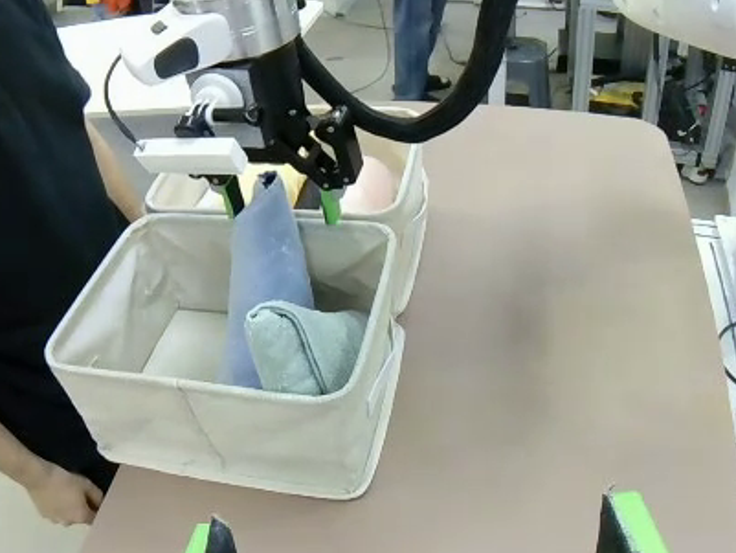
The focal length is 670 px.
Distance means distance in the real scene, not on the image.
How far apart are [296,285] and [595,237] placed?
1.411 ft

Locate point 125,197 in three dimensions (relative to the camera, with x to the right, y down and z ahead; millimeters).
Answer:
(-343, -117, 900)

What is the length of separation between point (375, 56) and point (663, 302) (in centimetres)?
300.4

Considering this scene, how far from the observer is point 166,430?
1.770 ft

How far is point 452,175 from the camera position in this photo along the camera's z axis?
3.037ft

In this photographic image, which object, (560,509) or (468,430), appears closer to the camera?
(560,509)

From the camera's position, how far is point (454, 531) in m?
0.533

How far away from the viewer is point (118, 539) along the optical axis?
0.540 meters

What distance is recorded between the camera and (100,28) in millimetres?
1631

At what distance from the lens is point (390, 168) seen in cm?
83.9

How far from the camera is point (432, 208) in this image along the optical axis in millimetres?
872

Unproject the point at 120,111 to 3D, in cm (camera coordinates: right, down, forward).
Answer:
(-48.3, -33.2, 122.0)

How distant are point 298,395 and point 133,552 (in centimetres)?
22.9

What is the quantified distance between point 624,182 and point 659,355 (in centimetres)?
32.6

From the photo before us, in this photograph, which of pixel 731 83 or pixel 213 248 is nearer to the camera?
pixel 213 248

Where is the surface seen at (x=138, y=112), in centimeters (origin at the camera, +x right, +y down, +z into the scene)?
(-44.2, -32.4, 121.5)

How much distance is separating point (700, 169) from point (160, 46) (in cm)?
245.9

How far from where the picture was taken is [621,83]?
8.487 feet

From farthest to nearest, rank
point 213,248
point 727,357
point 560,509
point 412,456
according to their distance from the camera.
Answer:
point 727,357
point 213,248
point 412,456
point 560,509

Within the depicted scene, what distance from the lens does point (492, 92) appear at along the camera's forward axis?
2304 millimetres

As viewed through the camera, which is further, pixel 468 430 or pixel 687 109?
pixel 687 109

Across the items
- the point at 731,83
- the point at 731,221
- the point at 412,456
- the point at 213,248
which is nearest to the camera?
the point at 412,456

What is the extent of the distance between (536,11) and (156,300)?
3.185m
